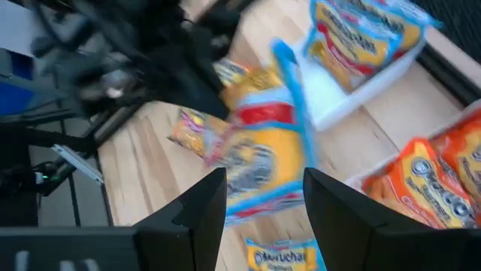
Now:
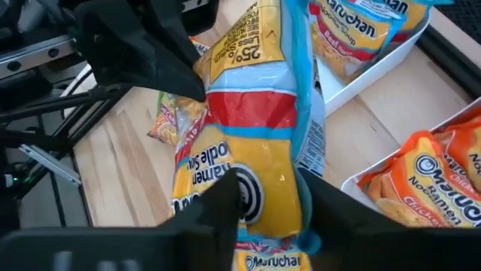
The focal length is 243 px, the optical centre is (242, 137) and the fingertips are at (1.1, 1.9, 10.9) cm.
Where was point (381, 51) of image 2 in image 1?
[382, 66]
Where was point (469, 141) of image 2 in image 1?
[460, 147]
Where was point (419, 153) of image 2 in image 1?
[415, 157]
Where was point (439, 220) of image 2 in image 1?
[432, 218]
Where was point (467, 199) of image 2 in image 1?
[455, 196]
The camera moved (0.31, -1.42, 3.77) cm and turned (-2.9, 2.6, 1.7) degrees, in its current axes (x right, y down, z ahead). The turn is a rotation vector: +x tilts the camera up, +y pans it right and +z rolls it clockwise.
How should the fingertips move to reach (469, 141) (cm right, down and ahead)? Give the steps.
In image 1: (460, 147)
Lens distortion: small
Without the rotation = (460, 147) rotated by (2.9, -2.6, -1.7) degrees = (441, 128)
Disparity in x = 441 - 469 = -28 px
Pixels from centre = 441 - 242 = 199 px
Depth = (focal length · move right - pixels from centre · move ahead) / disparity = (243 · 0.31 - 199 · 3.77) / (-28) = (75.33 - 750.23) / (-28) = -674.9 / (-28) = 24.1 cm
Right of the camera ≈ 22.9 cm
Down from the camera ≈ 0.5 cm
From the fingertips = (right, down, depth) - fingertips = (22.9, 0.5, 24.1) - (1.1, 1.9, 10.9) = (21.8, -1.4, 13.2) cm
Between the fingers? no
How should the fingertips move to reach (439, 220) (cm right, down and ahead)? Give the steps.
In image 1: (432, 218)
Lens distortion: small
Without the rotation = (432, 218) rotated by (2.9, -2.6, -1.7) degrees = (414, 197)
Disparity in x = 414 - 439 = -25 px
Pixels from centre = 414 - 242 = 172 px
Depth = (focal length · move right - pixels from centre · move ahead) / disparity = (243 · 0.31 - 172 · 3.77) / (-25) = (75.33 - 648.44) / (-25) = -573.11 / (-25) = 22.9 cm
Right of the camera ≈ 18.9 cm
Down from the camera ≈ 8.0 cm
From the fingertips = (right, down, depth) - fingertips = (18.9, 8.0, 22.9) - (1.1, 1.9, 10.9) = (17.8, 6.1, 12.0) cm
Between the fingers? no
